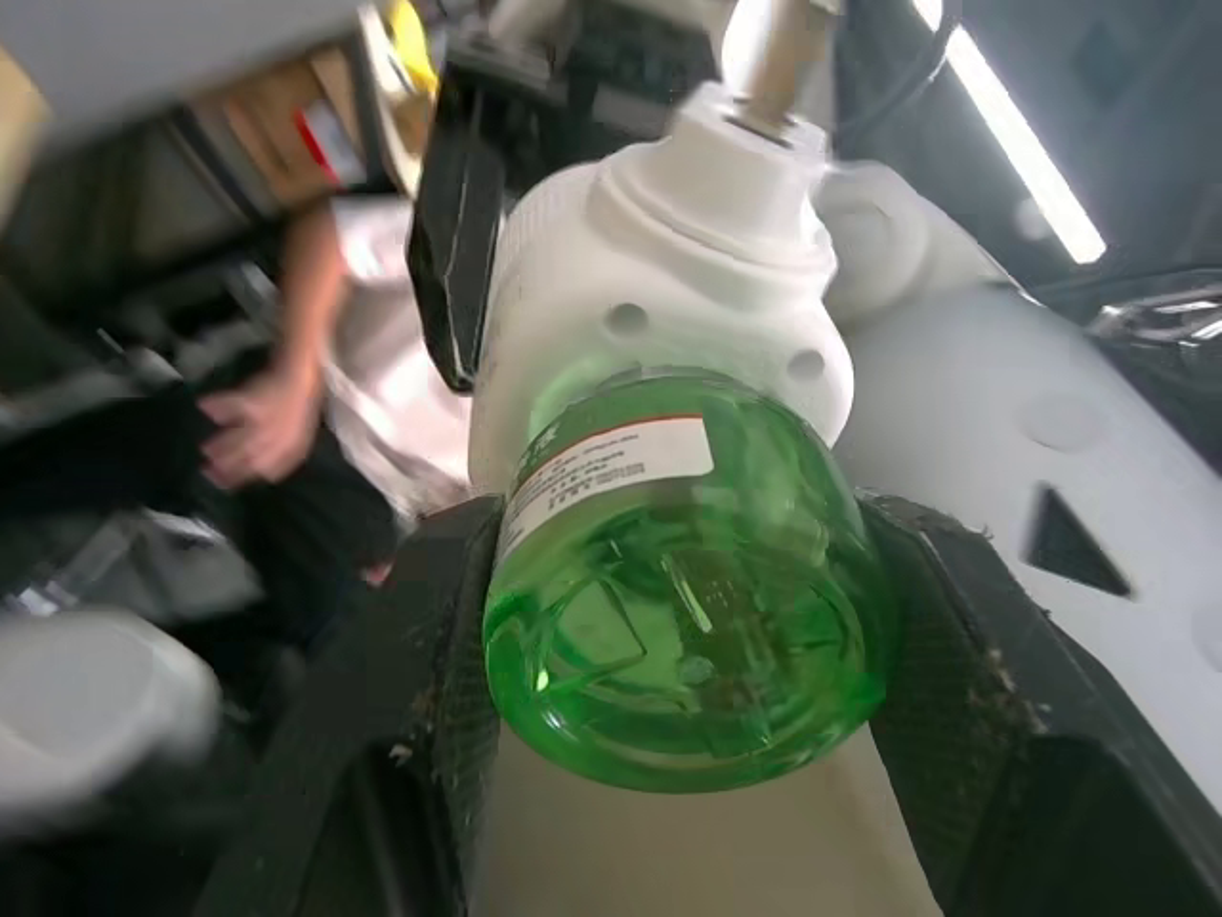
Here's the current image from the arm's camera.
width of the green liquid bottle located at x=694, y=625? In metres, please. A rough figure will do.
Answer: around 0.04 metres
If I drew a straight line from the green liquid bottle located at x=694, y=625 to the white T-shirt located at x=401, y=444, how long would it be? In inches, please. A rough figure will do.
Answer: around 37 inches
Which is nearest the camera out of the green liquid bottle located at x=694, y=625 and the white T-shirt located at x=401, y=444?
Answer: the green liquid bottle
